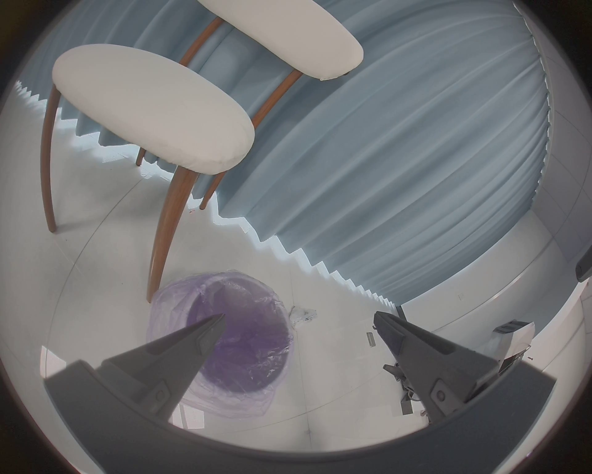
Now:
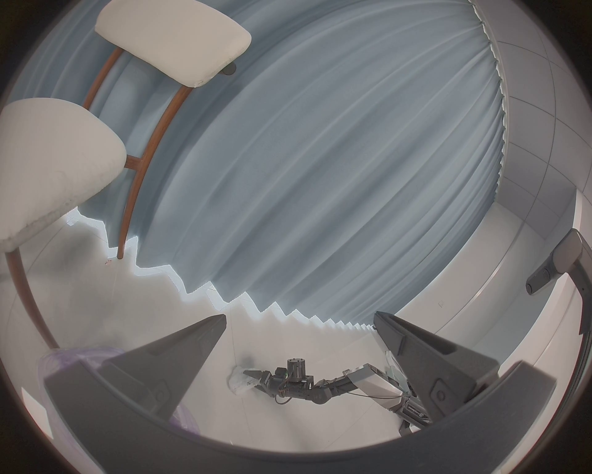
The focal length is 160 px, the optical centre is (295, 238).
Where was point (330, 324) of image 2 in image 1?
[360, 290]
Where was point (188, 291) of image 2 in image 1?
[260, 240]
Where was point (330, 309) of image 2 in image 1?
[363, 275]
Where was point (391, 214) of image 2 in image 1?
[433, 198]
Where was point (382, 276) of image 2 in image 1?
[414, 253]
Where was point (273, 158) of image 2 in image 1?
[355, 140]
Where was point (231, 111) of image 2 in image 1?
[331, 99]
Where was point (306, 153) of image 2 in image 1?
[381, 141]
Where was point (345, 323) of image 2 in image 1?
[372, 292]
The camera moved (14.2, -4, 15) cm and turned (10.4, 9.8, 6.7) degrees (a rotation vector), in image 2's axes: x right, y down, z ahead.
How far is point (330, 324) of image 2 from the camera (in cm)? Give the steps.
Same point in image 1: (360, 290)
Lens distortion: too large to triangulate
Depth ≈ 124.3 cm
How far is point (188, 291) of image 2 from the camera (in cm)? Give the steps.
Same point in image 1: (260, 240)
Lens distortion: too large to triangulate
Depth ≈ 53.2 cm
